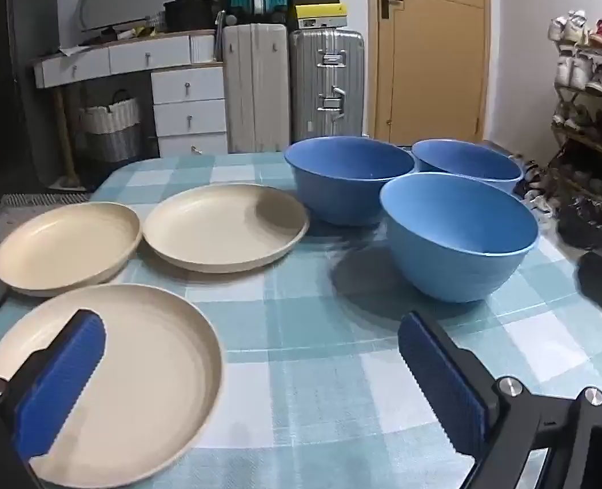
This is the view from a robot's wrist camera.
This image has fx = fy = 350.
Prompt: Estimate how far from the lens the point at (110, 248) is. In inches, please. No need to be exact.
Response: roughly 15 in

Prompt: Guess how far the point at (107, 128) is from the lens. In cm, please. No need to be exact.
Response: roughly 143 cm

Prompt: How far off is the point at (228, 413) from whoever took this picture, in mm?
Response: roughly 224 mm

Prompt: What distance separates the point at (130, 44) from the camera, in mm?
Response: roughly 1255 mm

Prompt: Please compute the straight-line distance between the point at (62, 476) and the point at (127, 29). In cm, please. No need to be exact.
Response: roughly 182 cm

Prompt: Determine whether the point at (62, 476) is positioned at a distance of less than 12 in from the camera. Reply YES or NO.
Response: YES

